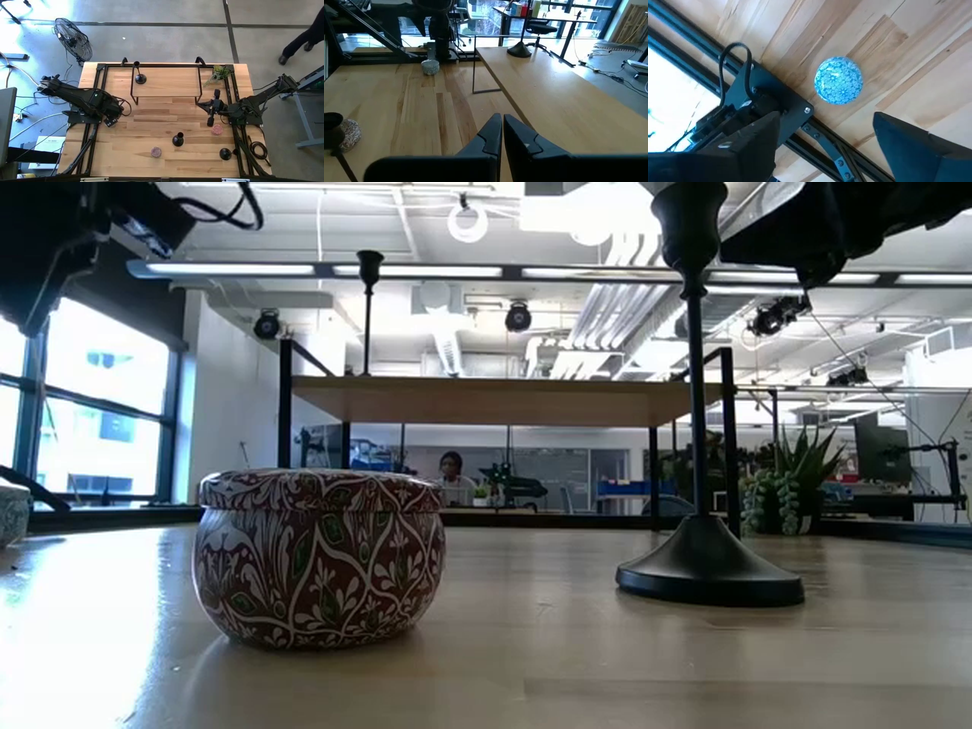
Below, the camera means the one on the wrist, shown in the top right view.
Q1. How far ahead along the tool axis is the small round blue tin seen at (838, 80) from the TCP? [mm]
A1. 107

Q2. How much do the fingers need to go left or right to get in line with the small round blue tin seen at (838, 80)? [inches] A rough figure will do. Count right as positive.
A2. 1

